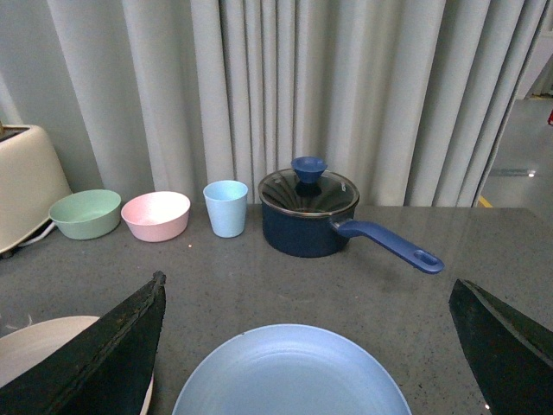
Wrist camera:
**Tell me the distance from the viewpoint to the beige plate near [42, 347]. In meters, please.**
About 0.387 m.

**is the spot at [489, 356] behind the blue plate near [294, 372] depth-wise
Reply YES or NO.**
NO

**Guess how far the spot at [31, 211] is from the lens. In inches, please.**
Roughly 23.2 in.

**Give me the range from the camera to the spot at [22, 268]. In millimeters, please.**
It's roughly 537 mm from the lens.

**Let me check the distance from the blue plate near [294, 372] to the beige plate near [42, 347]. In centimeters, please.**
Roughly 28.6 cm in a straight line.

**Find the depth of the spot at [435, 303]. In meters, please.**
It's about 0.485 m away.

